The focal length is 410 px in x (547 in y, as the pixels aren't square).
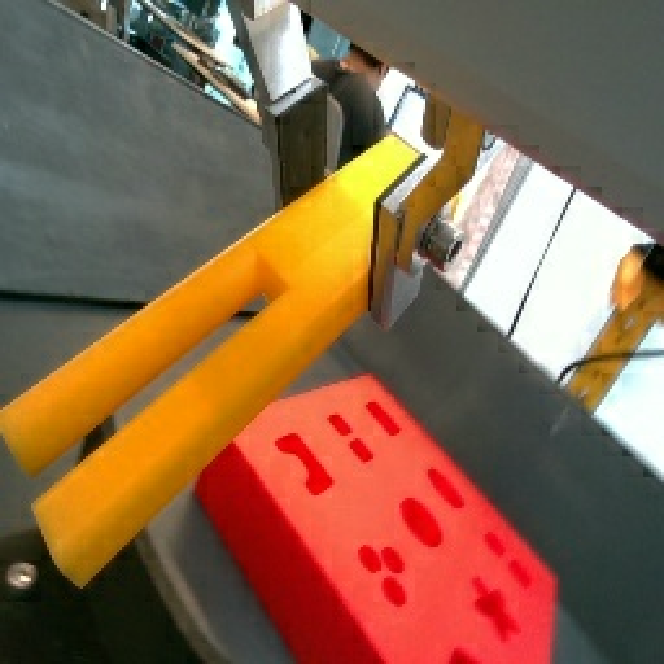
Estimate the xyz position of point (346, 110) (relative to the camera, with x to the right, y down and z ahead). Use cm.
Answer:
(8.6, -65.2, 158.2)

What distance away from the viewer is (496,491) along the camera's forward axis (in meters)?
0.48

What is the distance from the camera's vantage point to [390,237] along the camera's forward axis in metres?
0.11

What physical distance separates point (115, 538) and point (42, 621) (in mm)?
134

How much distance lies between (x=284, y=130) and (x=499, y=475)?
1.498 ft

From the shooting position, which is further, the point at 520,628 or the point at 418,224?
the point at 520,628

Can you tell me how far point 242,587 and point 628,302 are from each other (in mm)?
496

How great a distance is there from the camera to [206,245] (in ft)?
1.52

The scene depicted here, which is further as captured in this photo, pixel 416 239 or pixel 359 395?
pixel 359 395

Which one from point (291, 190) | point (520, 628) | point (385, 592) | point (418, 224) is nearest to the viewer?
point (418, 224)

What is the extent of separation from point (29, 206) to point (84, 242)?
4.4 cm

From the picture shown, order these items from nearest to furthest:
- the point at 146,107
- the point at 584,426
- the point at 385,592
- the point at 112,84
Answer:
the point at 385,592
the point at 112,84
the point at 146,107
the point at 584,426

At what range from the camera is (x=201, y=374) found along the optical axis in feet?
0.35

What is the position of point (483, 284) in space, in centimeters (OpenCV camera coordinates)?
(23.8, -5.3, 60.3)

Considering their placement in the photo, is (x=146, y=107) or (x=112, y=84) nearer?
(x=112, y=84)

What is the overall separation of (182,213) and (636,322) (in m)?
0.54

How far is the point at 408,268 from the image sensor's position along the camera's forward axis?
11.9cm

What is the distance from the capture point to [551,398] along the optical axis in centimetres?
47.4

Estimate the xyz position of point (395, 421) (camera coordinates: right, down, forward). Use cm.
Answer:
(7.2, 6.8, 40.9)

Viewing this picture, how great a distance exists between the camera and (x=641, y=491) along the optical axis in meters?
0.42

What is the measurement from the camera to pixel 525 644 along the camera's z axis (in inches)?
10.97

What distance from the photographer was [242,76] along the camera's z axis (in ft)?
10.72

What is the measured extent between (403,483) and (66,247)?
0.32m
